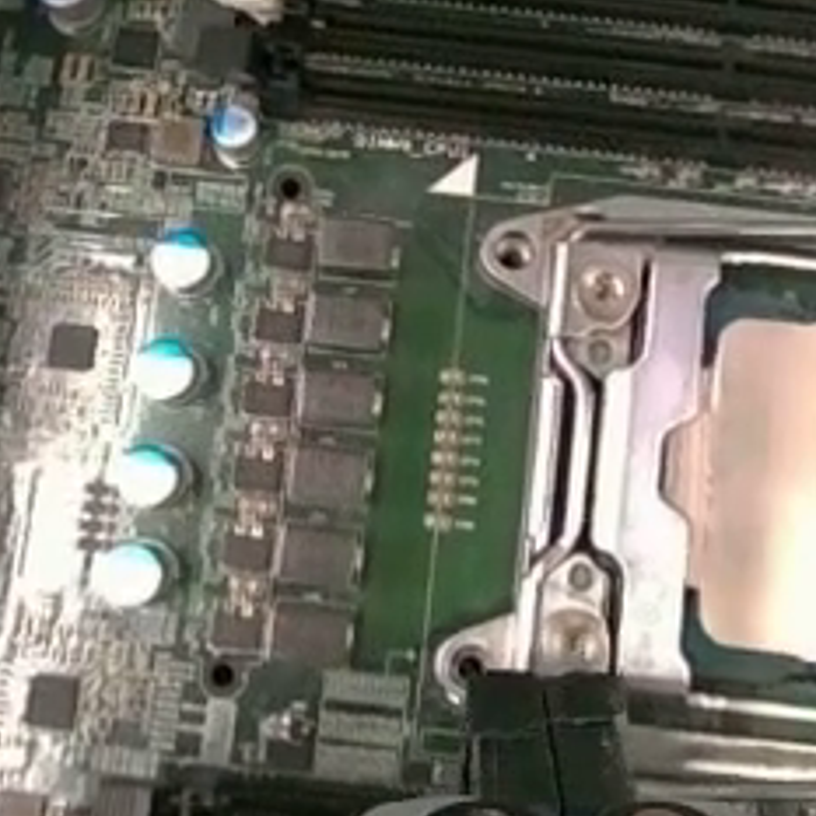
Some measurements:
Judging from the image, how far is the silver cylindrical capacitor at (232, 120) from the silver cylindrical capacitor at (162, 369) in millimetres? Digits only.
35
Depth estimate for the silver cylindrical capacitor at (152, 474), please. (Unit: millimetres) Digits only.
178
